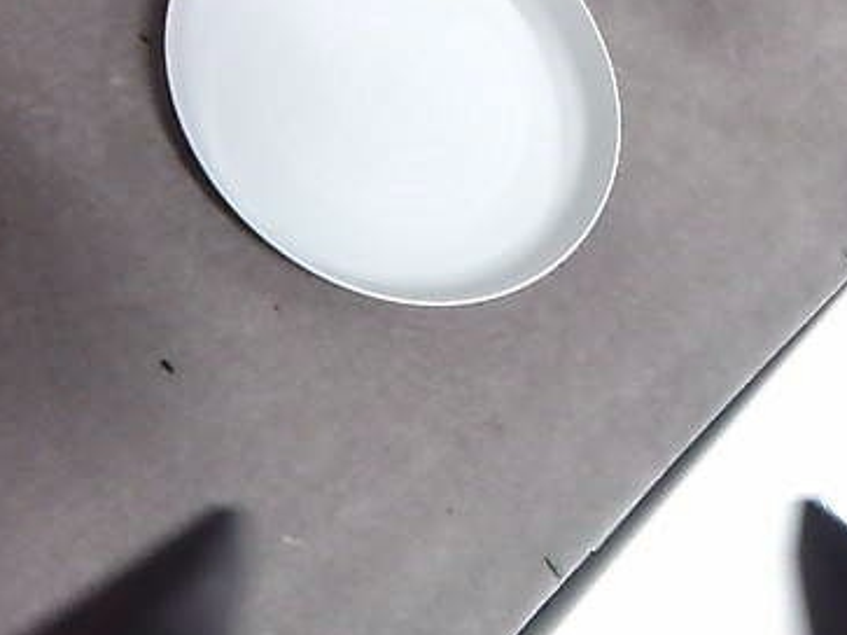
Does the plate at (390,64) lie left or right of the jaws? Confirmed: left.
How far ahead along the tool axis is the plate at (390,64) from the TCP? About 32.7 centimetres along the axis.
